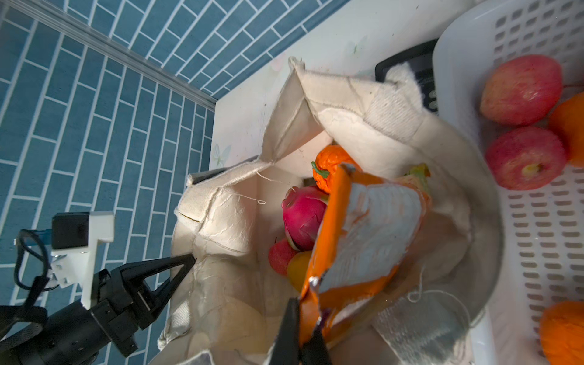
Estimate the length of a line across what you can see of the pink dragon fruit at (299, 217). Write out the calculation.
Physical size ≈ 8.5 cm
Edges: (291, 245), (310, 186)
Size in pixels = √((310 - 291)² + (245 - 186)²) = 62 px
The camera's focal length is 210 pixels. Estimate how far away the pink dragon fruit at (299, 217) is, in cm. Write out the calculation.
Distance = focal length × physical size / size in pixels = 210 × 8.5 / 62 = 28.8 cm
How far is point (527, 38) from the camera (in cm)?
20.0
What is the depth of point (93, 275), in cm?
22.4
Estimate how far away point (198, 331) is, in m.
0.22
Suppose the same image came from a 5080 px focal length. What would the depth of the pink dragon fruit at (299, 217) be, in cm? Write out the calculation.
Distance = focal length × physical size / size in pixels = 5080 × 8.5 / 62 = 696.5 cm
